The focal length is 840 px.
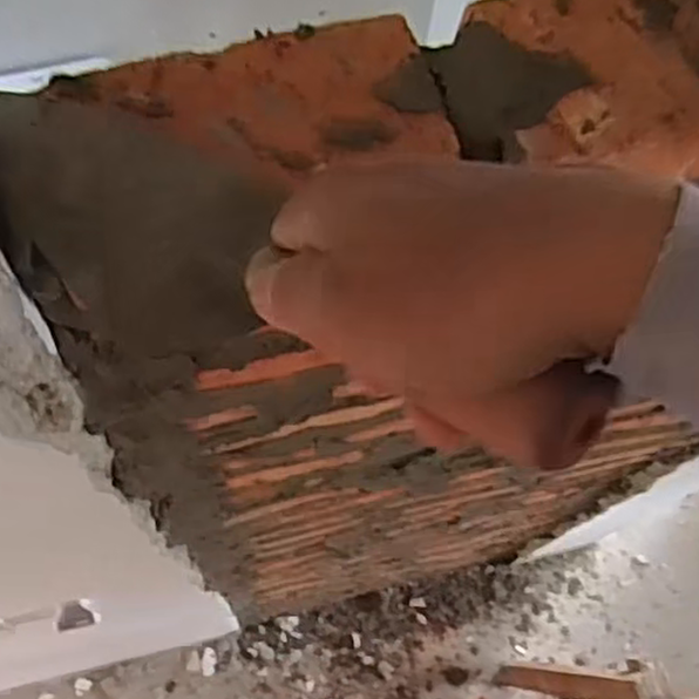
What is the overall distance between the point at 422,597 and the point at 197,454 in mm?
1547

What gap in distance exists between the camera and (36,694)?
186.8 cm

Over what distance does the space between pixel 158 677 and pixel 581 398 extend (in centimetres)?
196.7

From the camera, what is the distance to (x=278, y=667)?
1992mm

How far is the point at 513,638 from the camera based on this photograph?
205.6 centimetres

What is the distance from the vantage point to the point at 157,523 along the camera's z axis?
2.574 ft

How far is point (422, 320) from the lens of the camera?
210mm

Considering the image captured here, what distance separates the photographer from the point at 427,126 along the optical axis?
40.6 centimetres

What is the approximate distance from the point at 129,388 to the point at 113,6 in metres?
1.305

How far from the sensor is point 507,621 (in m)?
2.065

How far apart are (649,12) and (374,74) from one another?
0.461ft

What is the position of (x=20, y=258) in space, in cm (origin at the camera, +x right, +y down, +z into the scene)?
(-14.6, -3.9, 36.8)

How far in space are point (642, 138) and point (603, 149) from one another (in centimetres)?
2.0

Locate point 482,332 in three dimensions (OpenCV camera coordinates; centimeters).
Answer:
(3.2, -0.3, 20.8)

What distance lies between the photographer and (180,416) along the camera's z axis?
55.8cm

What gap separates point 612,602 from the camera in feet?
6.853

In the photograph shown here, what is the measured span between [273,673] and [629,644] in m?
0.886

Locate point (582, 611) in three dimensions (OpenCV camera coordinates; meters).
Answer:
(0.576, 0.663, 2.078)
